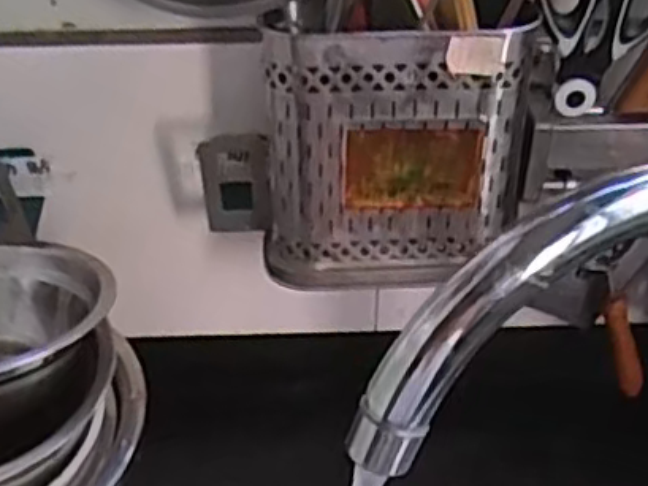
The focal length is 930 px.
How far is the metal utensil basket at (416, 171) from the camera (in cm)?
55.6
